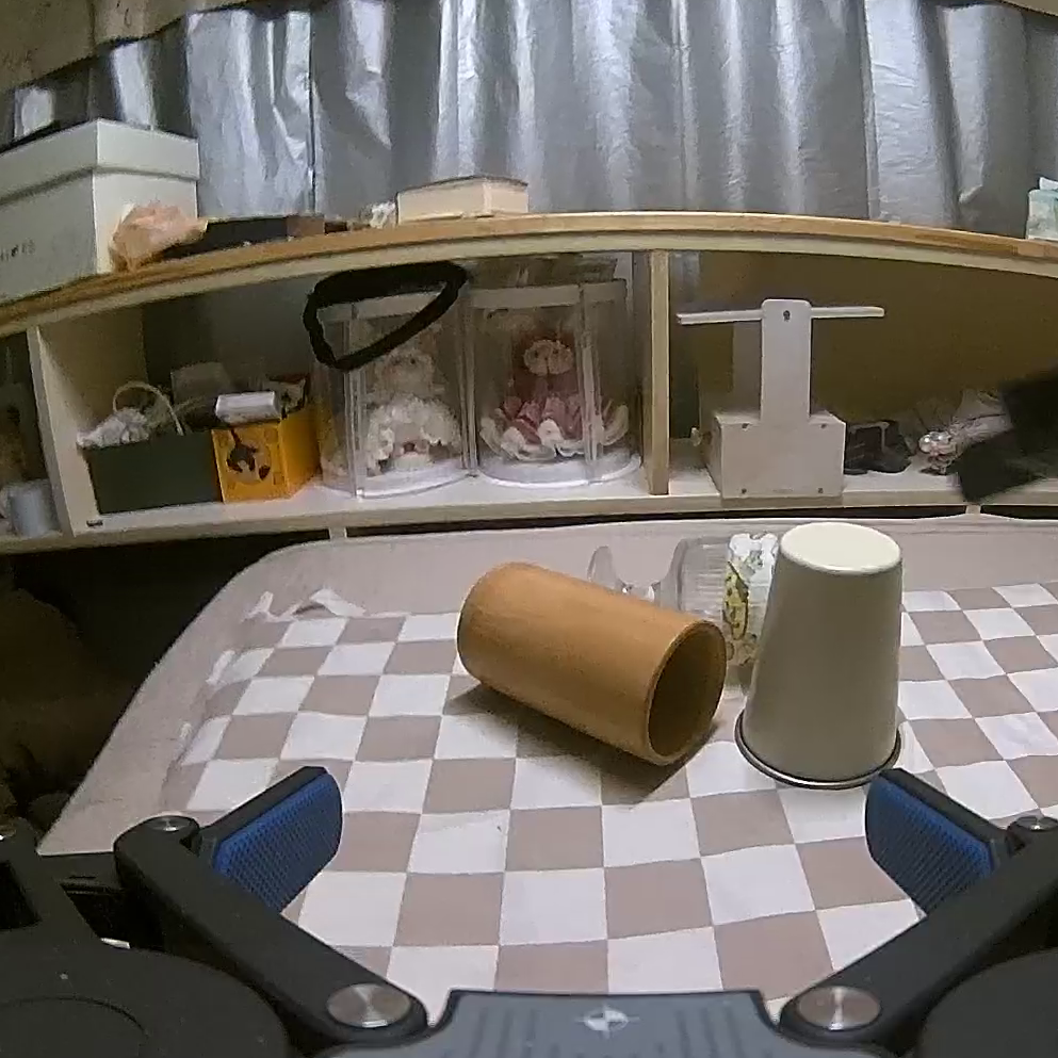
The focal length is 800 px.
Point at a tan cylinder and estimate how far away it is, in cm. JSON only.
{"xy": [590, 657], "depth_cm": 35.2}
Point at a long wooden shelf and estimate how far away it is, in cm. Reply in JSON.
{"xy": [660, 233], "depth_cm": 69.3}
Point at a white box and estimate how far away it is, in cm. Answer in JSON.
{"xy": [51, 211], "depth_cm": 62.9}
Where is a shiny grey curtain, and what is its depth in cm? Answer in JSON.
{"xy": [660, 98], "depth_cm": 91.1}
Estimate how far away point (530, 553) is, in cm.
71.7
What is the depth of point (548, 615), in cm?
37.2
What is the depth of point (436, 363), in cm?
82.8
